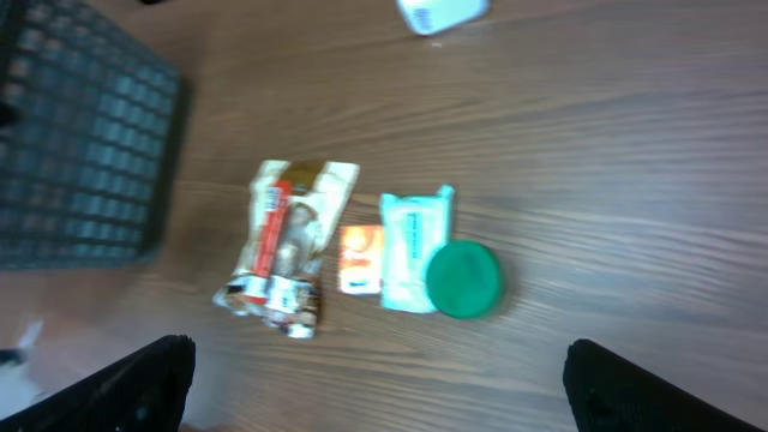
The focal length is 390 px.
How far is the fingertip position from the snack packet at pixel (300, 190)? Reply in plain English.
From the end effector fingertips to the snack packet at pixel (300, 190) it is 42.3 cm.
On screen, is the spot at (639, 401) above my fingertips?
No.
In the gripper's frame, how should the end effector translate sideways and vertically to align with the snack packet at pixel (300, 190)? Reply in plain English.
Aligning the claw with the snack packet at pixel (300, 190) in the end effector's frame takes 10.6 cm to the left and 10.9 cm down.
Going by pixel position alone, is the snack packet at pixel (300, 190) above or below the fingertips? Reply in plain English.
The snack packet at pixel (300, 190) appears above the fingertips in the image.
